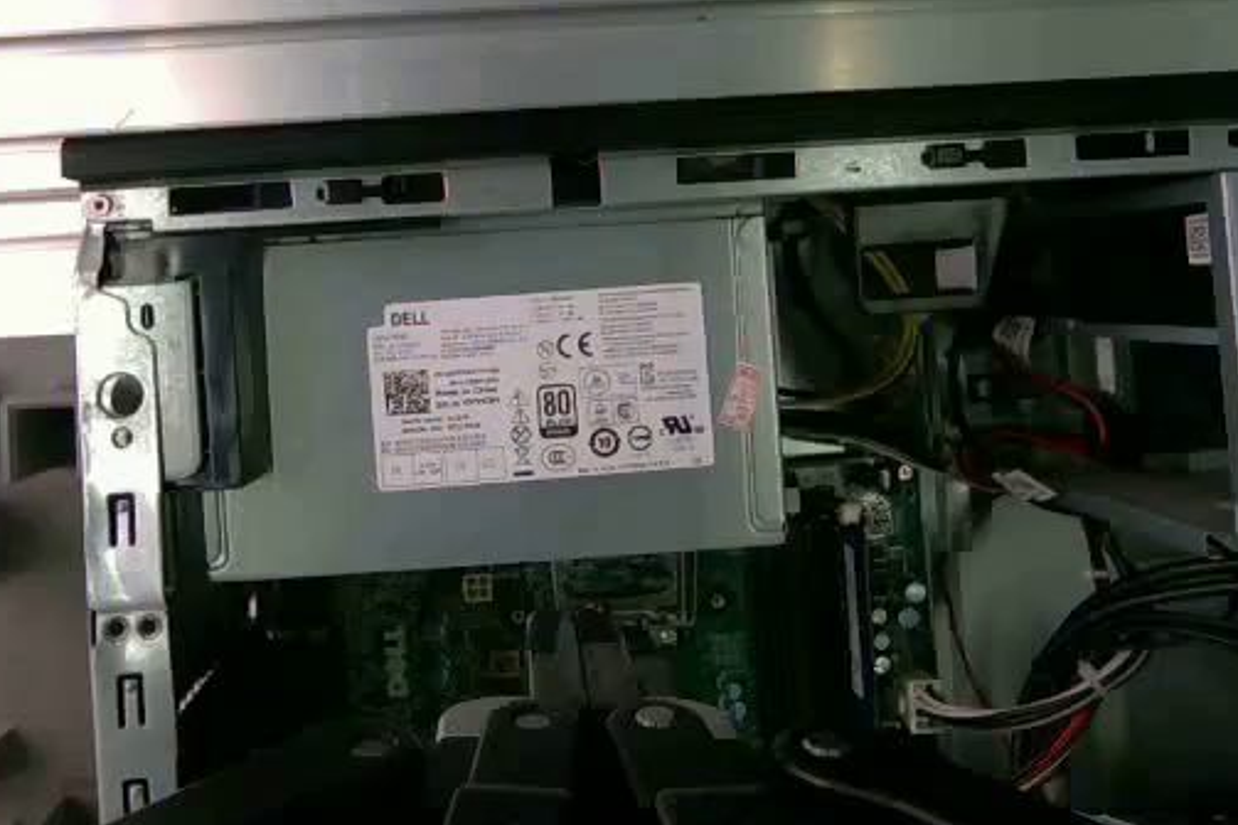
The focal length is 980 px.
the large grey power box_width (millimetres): 77
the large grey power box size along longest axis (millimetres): 115
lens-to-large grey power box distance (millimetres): 224
